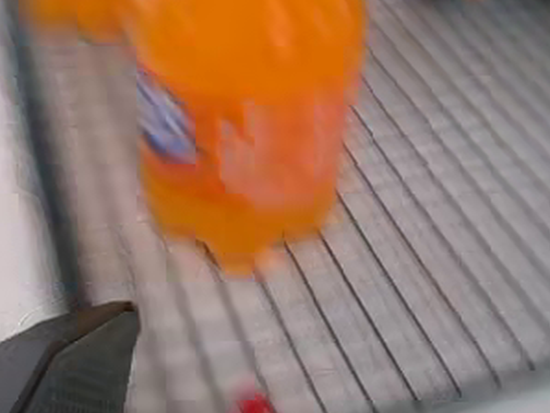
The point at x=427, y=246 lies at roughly 0.24 m from the camera.
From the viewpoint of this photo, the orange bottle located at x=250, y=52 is 0.18 m away.
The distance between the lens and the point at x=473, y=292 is 0.23 m.
